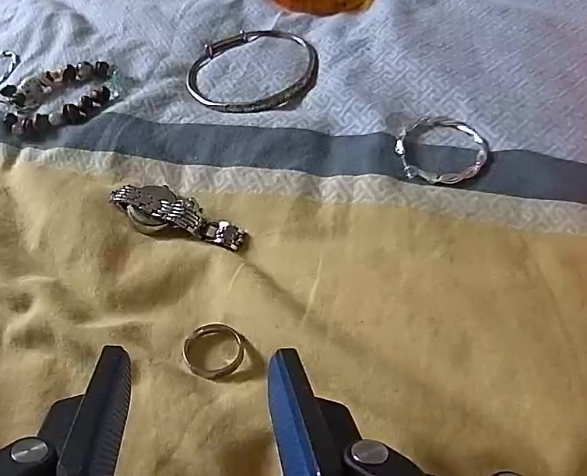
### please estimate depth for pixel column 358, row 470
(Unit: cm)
I'd estimate 7.5 centimeters.

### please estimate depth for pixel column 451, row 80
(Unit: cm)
I'd estimate 21.4 centimeters.

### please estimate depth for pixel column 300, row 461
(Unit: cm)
I'd estimate 8.1 centimeters.

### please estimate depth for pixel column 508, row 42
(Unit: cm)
I'd estimate 22.5 centimeters.

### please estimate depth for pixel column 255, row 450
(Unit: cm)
I'd estimate 13.5 centimeters.

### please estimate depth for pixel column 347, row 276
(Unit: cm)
I'd estimate 16.9 centimeters.

